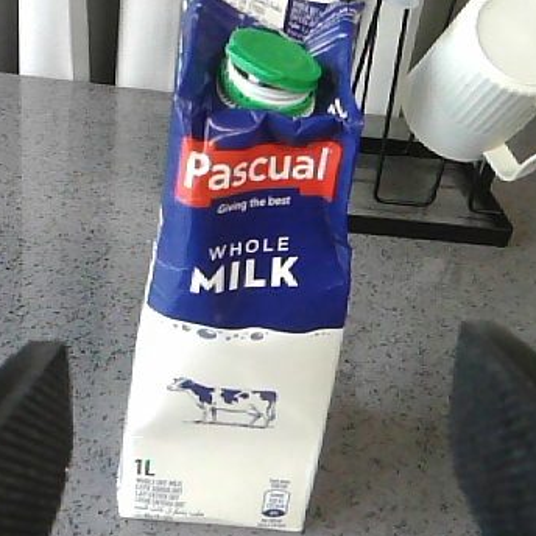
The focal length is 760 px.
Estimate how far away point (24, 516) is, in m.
0.092
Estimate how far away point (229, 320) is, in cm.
24.6
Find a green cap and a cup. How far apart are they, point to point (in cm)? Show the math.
Green cap: at (268, 56), depth: about 22.8 cm
Cup: at (496, 72), depth: about 43.4 cm
Offset across the image: about 12.8 cm
Depth offset = 43.4 - 22.8 = 20.6 cm
Total distance = sqrt(offset across the image^2 + depth offset^2) = sqrt(12.8^2 + 20.6^2) = 24.3 cm
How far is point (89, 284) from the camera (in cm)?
42.9
